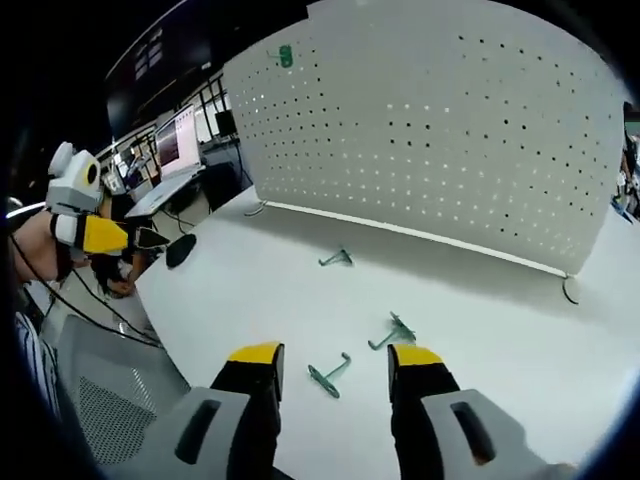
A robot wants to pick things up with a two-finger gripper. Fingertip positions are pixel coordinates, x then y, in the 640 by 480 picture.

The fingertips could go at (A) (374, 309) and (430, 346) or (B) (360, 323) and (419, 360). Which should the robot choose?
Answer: A

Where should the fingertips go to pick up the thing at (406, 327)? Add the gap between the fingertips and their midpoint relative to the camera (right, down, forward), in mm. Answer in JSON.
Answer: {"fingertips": [[392, 334], [409, 321]], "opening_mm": 26, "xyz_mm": [76, 91, 213]}

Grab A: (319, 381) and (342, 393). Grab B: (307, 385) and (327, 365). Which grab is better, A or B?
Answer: B

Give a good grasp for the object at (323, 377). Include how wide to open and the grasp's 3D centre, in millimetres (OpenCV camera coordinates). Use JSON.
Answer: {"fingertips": [[315, 392], [335, 373]], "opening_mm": 29, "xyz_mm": [-7, 136, 177]}

